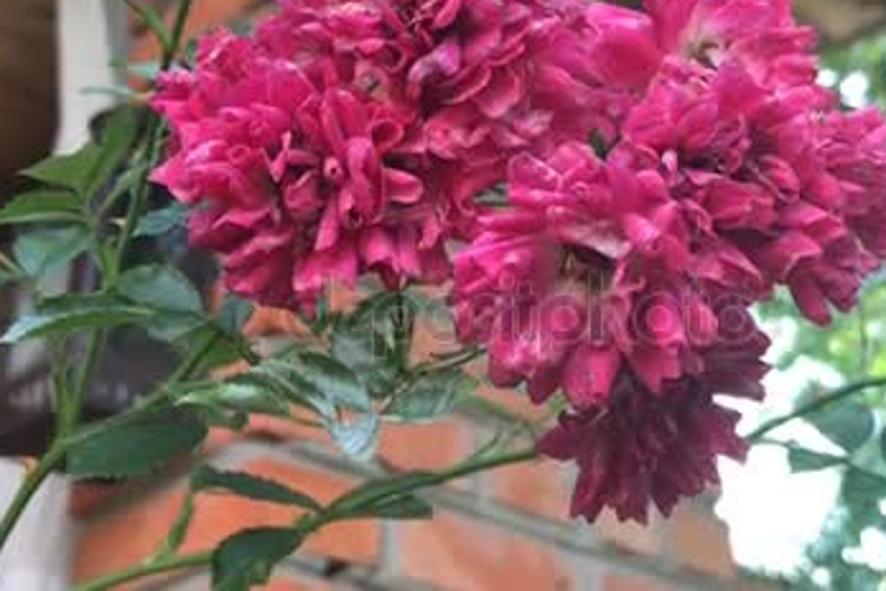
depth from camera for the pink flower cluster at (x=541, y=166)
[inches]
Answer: 20.1
